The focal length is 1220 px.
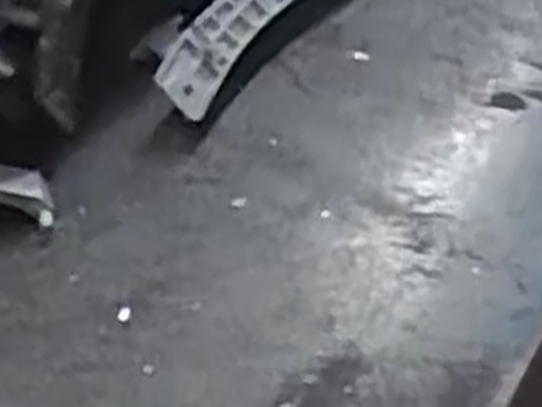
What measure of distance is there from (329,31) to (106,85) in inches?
4.78

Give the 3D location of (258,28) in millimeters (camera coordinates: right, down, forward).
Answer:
(-6, -90, 627)

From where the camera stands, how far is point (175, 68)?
59.7 centimetres

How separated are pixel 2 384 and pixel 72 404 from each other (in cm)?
3.1

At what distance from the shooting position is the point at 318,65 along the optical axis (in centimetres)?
64.1

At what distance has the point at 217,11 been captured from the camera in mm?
608

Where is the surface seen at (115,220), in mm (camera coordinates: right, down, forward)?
(-72, 8, 563)

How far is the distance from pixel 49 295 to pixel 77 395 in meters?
0.05

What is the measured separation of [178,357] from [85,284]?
0.188 ft

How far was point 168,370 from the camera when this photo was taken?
515 millimetres

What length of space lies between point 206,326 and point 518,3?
1.158 feet

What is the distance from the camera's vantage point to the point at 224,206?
57.9 centimetres

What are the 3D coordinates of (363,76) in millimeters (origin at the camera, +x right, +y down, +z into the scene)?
(50, -69, 661)

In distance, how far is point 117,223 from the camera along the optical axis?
22.10 inches

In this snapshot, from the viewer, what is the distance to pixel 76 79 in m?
0.60

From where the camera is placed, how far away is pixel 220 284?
539mm

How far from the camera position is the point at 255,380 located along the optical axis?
0.51 meters

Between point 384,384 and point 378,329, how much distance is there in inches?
1.18
